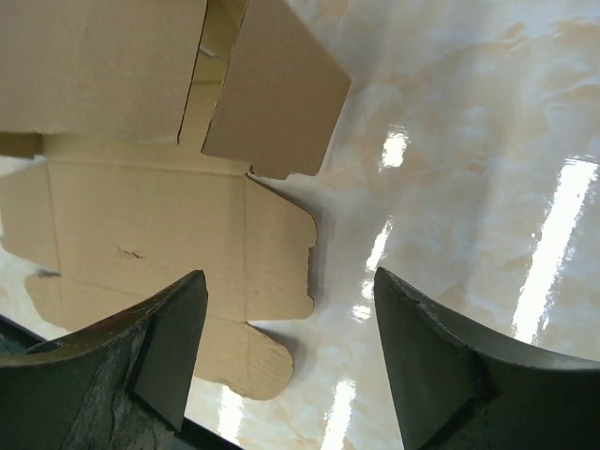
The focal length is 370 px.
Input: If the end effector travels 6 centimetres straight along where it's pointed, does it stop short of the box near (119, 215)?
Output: Yes.
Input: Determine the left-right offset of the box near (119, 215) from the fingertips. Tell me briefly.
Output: Roughly 12.1 centimetres left.
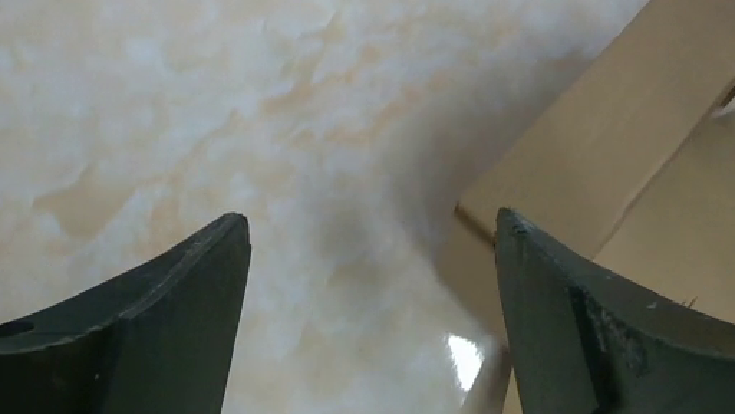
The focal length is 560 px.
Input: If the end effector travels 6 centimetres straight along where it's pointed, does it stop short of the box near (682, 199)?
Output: Yes.
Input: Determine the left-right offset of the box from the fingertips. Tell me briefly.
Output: Roughly 18.6 centimetres right.
